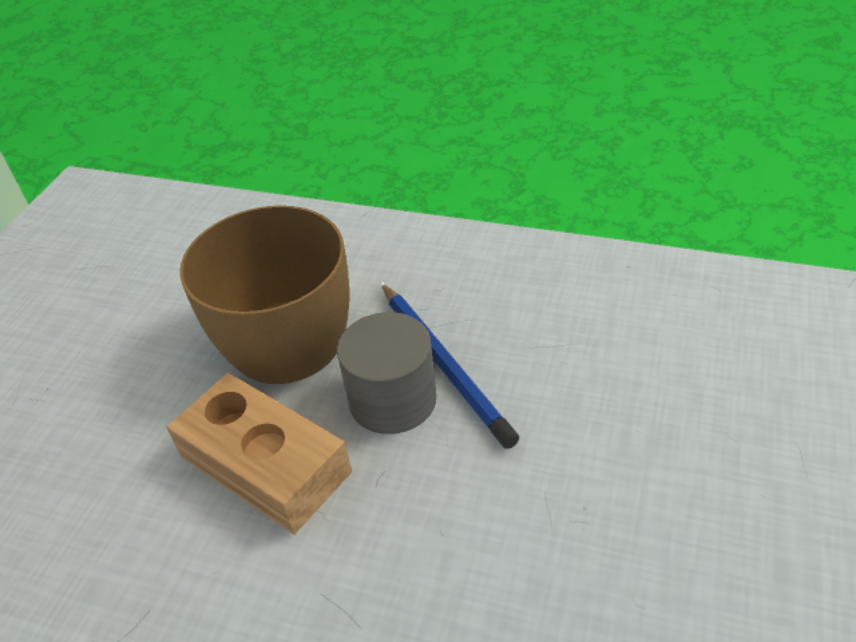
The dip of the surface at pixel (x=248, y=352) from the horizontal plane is 83°.
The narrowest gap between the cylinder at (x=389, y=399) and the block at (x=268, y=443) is 23 mm.
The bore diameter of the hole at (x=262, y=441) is 20 mm.
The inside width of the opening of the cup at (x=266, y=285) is 78 mm.
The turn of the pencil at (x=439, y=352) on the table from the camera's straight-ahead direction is 25°.
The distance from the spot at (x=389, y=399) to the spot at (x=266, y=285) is 122 mm.
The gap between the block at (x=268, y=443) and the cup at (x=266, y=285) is 8 mm.
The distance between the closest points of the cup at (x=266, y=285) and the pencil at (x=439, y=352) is 26 mm.
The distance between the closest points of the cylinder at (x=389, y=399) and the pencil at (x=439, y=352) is 6 mm.
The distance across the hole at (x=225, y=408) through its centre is 20 mm.
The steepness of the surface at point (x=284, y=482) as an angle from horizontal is 0°.
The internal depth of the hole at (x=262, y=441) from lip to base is 7 mm.
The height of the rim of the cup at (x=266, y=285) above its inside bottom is 59 mm.
